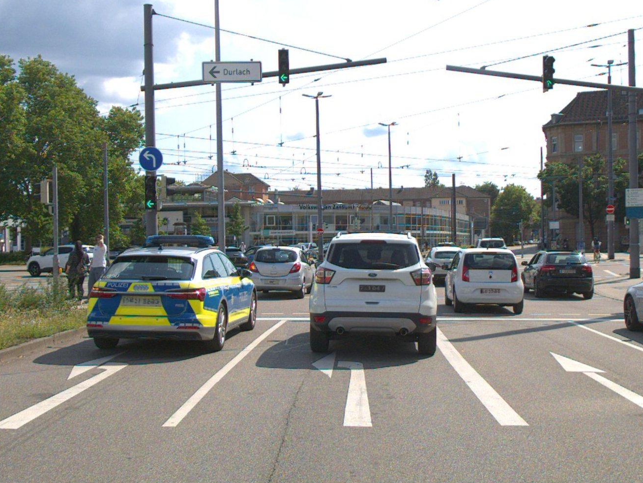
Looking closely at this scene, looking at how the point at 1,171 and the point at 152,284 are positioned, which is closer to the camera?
the point at 152,284

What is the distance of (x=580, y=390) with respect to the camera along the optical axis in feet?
28.1

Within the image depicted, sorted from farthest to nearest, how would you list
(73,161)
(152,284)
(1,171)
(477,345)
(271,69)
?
(73,161) → (1,171) → (271,69) → (477,345) → (152,284)

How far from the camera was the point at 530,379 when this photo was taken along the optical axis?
9240mm

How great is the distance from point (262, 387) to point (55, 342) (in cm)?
475

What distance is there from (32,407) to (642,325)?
11.2 metres

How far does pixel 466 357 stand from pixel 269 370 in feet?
9.70

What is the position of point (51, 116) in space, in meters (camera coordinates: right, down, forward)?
(-26.41, -11.58, 77.80)

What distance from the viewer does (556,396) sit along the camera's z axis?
8.21 m

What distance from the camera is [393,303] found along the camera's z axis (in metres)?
10.5

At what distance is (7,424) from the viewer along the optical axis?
6.77 meters

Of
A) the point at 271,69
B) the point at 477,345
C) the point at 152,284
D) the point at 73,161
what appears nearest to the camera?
the point at 152,284

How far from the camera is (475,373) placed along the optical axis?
380 inches

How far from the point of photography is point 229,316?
39.3ft

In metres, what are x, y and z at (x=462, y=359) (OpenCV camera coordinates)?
(1.94, 1.54, 10.90)

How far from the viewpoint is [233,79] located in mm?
20123

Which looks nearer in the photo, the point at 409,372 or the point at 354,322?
the point at 409,372

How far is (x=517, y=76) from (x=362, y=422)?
51.7 ft

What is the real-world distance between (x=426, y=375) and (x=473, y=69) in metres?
13.0

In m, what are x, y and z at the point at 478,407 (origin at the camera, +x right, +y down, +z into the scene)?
(1.52, 1.52, 7.67)

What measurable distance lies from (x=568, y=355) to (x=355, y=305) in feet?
10.9

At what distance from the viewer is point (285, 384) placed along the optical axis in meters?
8.76

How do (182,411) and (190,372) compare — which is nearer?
(182,411)
